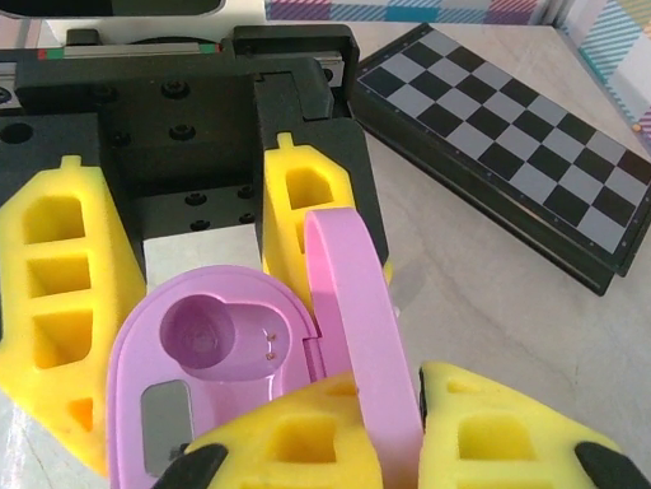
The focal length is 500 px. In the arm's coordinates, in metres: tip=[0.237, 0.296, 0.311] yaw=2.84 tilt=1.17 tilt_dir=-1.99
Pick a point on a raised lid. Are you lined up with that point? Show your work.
Raised lid: pixel (360, 316)
Going straight down, the gripper lands: below the image
Error right in the image: about -0.013 m
Error up in the image: about 0.001 m
Image right, in the arm's axes = (cos(yaw), sin(yaw)) = (cos(2.84), sin(2.84)) = (-0.955, 0.297)
Image up, in the arm's axes = (-sin(yaw), cos(yaw)) = (-0.297, -0.955)
Move = error right * image right + error up * image up = -0.013 * (-0.955, 0.297) + 0.001 * (-0.297, -0.955) = (0.012, -0.005) m
Target = tip + move = (0.237, 0.296) + (0.012, -0.005) = (0.249, 0.291) m
Distance to move = sqrt(0.012^2 + (-0.005)^2) = 0.013 m
Lined up (within 0.02 m)? 0.013 < 0.02, so yes
